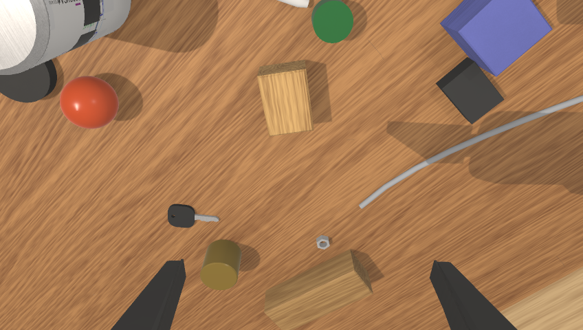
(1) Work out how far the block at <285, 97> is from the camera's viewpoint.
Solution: Roughly 0.302 metres.
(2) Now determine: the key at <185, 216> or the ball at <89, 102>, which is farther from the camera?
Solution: Probably the key.
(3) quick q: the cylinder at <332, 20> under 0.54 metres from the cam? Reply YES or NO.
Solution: YES
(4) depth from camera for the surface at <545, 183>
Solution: It's roughly 0.378 metres from the lens.
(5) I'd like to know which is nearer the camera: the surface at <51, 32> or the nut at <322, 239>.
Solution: The surface at <51, 32> is closer to the camera.
